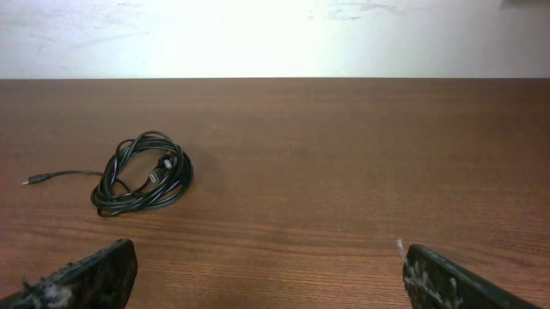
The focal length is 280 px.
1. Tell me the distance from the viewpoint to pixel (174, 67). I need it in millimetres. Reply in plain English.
The scene depth at pixel (174, 67) is 601 millimeters.
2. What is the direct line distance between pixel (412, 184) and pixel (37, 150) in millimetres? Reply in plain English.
The Euclidean distance from pixel (412, 184) to pixel (37, 150) measures 516 millimeters.
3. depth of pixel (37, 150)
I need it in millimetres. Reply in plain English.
The camera sees pixel (37, 150) at a depth of 404 millimeters.
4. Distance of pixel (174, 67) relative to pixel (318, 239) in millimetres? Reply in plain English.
distance from pixel (318, 239) to pixel (174, 67) is roughly 500 millimeters
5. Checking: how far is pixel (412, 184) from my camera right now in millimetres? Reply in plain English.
By my estimate, pixel (412, 184) is 323 millimeters from the camera.
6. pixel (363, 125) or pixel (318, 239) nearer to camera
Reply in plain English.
In this photo, of pixel (363, 125) and pixel (318, 239), the one closer to the camera is pixel (318, 239).
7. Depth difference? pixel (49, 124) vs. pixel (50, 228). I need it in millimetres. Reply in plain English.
The depth gap between pixel (50, 228) and the farther pixel (49, 124) is 177 millimeters.
